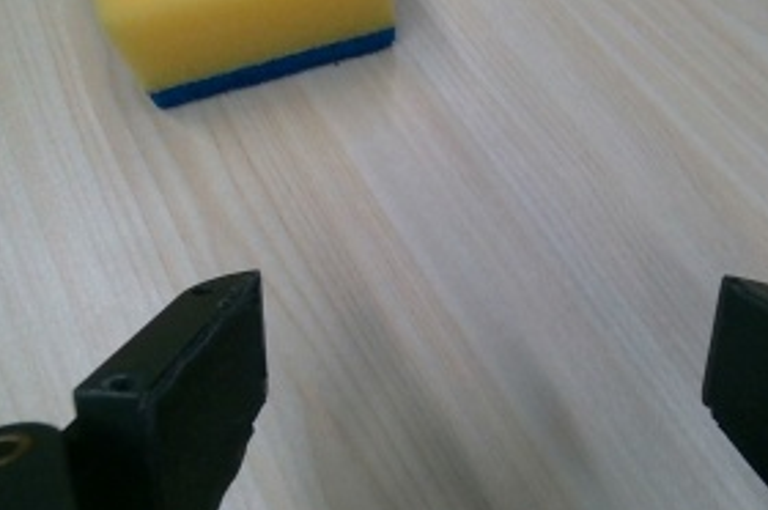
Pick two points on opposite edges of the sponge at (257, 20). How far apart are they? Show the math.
Physical span ≈ 7.1 cm
Edges: (100, 20), (393, 20)
Span in the image = 393 - 100 = 293 px
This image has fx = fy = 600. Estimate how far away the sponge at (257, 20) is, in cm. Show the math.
Distance = focal length × physical span / span in the image = 600 × 7.1 / 293 = 14.5 cm
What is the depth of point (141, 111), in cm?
16.3
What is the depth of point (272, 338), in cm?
14.3
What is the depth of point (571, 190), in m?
0.16
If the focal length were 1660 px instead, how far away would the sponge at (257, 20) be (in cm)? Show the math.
Distance = focal length × physical span / span in the image = 1660 × 7.1 / 293 = 40.2 cm
